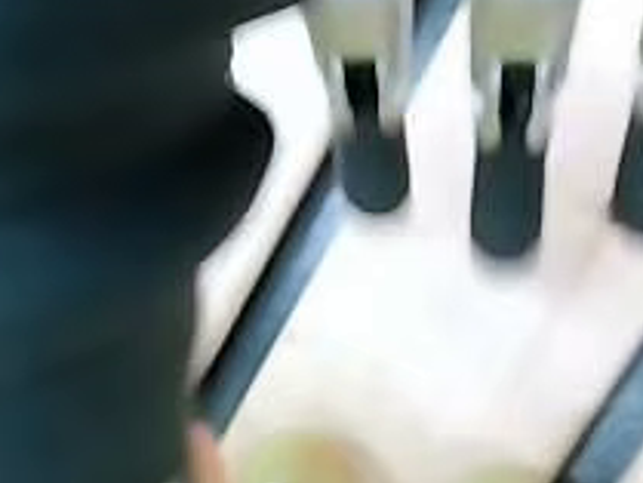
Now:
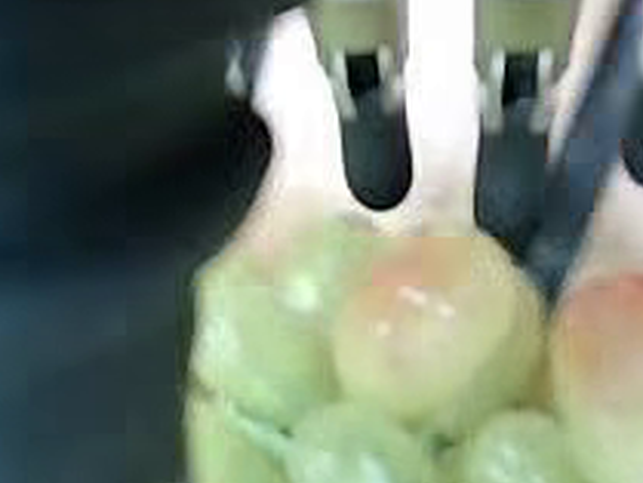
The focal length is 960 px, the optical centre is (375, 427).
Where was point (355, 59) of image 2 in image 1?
on the gripper
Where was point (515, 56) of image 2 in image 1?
on the gripper
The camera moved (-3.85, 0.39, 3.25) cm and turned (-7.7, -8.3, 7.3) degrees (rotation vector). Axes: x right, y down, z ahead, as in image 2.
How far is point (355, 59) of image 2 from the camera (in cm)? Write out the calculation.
Match in image 1: it moves with the camera, so can't triangulate
Depth by eye ≈ 13.4 cm
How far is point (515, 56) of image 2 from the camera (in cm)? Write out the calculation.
Match in image 1: it moves with the camera, so can't triangulate
Depth by eye ≈ 13.0 cm
